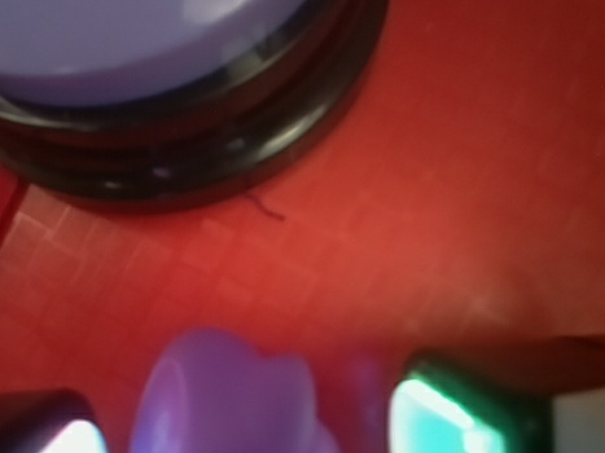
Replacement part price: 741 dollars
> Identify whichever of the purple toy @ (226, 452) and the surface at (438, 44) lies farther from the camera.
The surface at (438, 44)
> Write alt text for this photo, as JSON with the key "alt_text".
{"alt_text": "Blurry close-up of a red patterned surface with a round purple and black object at the top left and a purple object at the bottom."}
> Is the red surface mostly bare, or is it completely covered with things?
It is mostly bare, with only a few things around its edges.
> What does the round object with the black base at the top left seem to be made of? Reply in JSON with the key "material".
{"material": "plastic"}
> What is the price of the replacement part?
741 dollars
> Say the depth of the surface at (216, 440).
4.4 cm
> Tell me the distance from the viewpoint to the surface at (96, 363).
6.7 cm
